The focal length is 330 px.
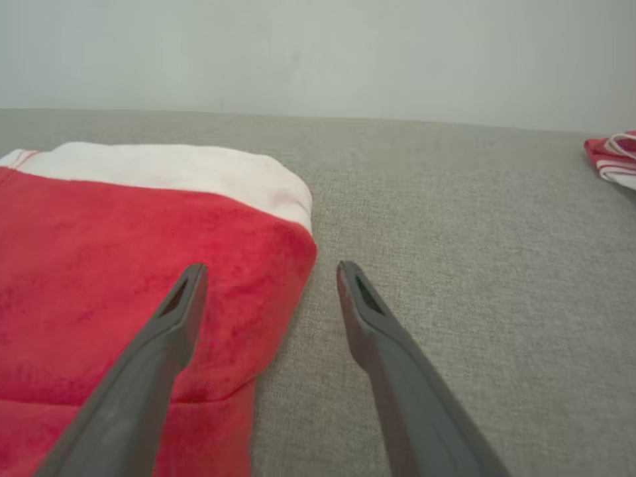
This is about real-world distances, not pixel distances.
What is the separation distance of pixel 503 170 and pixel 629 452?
0.161m

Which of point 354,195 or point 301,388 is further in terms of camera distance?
point 354,195

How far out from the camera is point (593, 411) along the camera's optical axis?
4.68 inches

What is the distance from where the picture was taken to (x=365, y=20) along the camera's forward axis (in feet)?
1.344

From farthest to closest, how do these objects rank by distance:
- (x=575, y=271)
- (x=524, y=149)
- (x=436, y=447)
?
(x=524, y=149), (x=575, y=271), (x=436, y=447)

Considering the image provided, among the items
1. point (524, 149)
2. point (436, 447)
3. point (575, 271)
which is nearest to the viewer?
point (436, 447)

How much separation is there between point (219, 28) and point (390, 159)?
1.141 feet

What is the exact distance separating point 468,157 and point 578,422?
0.557 feet

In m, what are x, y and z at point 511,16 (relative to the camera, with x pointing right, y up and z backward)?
(0.211, 0.244, -0.389)

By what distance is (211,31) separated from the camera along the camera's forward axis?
0.437m

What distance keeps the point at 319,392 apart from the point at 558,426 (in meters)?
0.085

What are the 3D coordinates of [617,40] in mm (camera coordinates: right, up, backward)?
(327, 217, -386)

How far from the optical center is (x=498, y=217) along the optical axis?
7.41 inches

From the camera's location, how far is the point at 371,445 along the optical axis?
0.110 meters

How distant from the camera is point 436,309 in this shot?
0.481 feet

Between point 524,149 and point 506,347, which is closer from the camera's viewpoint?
point 506,347

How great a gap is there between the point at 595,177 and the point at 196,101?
0.492m

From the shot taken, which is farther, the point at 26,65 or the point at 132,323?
the point at 26,65

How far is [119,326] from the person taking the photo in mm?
113

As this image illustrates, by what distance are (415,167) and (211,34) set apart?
374 millimetres

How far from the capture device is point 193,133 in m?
0.277

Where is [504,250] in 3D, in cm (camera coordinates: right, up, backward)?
(9.2, -0.6, -17.1)

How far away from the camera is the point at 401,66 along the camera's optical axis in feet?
1.433
